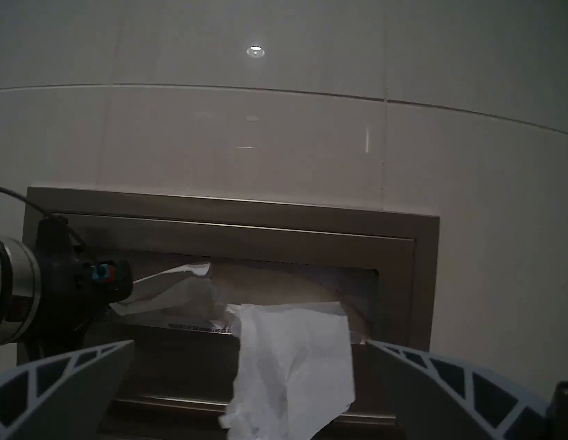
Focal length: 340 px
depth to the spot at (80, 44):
34 centimeters.
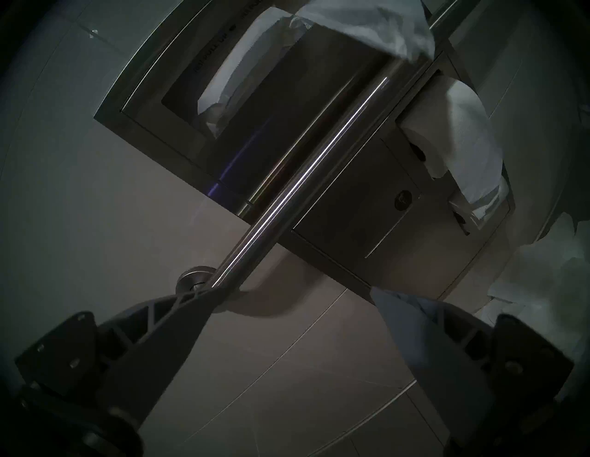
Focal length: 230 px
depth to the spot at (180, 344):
8 centimeters.
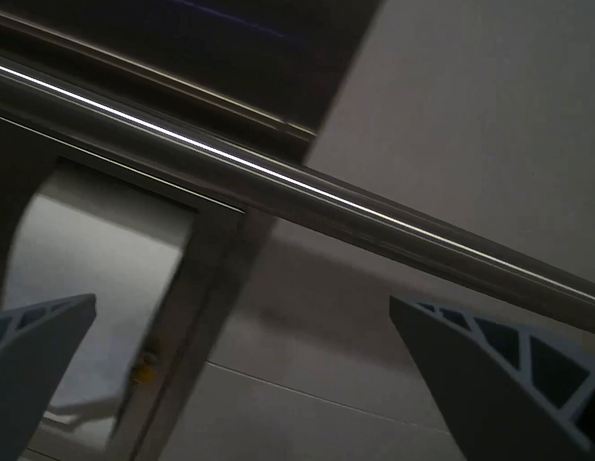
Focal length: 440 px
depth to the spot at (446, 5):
28 centimeters.
